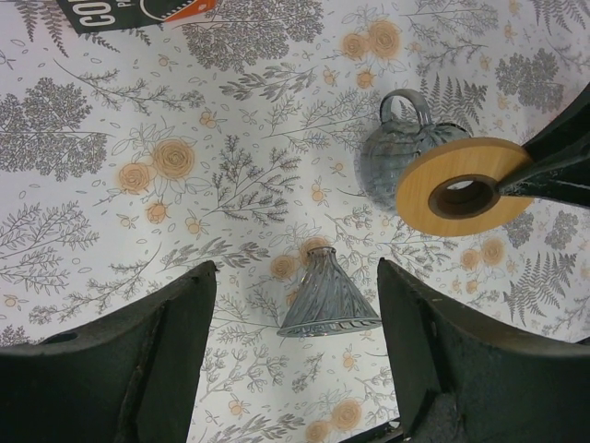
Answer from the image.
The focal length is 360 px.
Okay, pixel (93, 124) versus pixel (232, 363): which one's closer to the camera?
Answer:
pixel (93, 124)
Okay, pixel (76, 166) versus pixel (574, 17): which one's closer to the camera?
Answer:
pixel (76, 166)
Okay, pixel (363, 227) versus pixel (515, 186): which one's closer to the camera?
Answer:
pixel (515, 186)
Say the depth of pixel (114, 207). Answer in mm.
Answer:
340
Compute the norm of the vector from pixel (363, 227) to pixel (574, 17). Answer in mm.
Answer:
457
